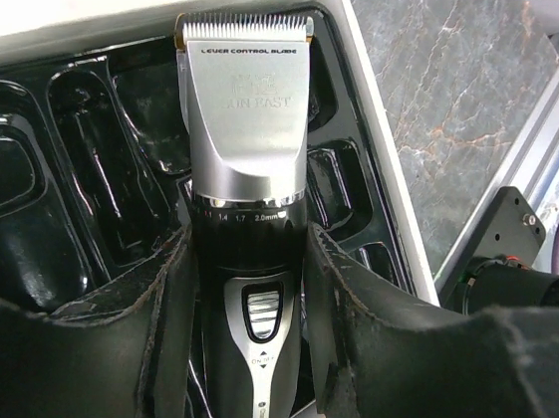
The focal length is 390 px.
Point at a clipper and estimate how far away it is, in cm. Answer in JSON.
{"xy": [243, 64], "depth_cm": 12.0}
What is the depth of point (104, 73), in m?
0.163
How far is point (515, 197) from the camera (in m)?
0.335
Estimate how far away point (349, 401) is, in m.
0.081
